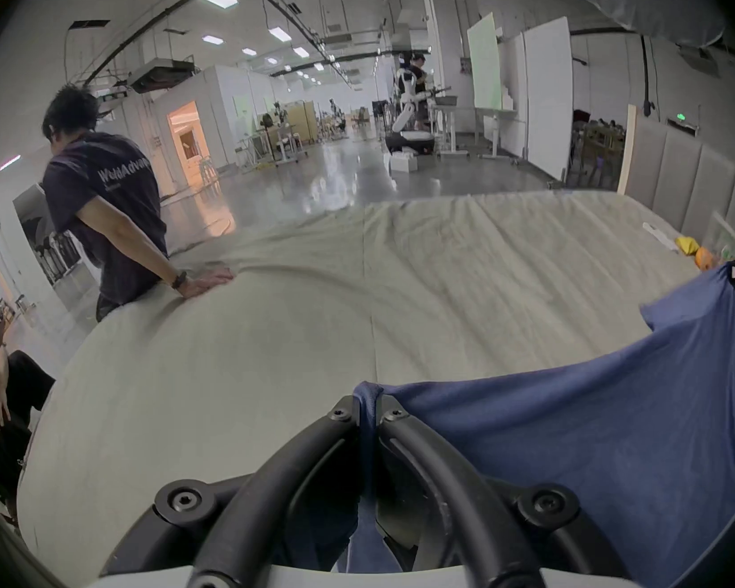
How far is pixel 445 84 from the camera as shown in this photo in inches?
143.48

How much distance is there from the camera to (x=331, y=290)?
473 mm

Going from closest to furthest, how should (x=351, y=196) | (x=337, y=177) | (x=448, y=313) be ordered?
(x=448, y=313)
(x=351, y=196)
(x=337, y=177)

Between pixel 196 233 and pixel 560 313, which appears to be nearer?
pixel 560 313

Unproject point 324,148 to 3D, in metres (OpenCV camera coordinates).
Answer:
(-0.945, -3.176, 4.897)

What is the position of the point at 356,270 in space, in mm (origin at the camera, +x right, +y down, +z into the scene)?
(-22, -48, 510)

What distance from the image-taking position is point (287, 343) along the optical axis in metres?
0.39

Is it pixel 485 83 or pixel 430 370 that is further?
pixel 485 83

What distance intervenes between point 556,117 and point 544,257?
2.50 metres

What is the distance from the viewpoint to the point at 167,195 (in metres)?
4.98

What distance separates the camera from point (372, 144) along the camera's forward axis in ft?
14.38

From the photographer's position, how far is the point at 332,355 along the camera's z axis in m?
0.36

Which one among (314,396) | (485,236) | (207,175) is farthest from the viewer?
(207,175)

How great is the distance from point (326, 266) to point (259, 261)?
0.20 meters

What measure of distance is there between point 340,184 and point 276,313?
258.9 centimetres

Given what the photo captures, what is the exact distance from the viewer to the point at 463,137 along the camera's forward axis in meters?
4.06

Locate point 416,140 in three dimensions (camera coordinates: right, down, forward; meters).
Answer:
(0.682, -2.146, 3.085)

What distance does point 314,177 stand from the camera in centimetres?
317.0

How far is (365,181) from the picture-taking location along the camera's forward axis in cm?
263.7

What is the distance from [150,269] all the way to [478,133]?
192.94 inches

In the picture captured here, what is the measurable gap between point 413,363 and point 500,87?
12.384 ft

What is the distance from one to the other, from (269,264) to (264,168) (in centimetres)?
503.7

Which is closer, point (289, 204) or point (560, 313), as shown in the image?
point (560, 313)
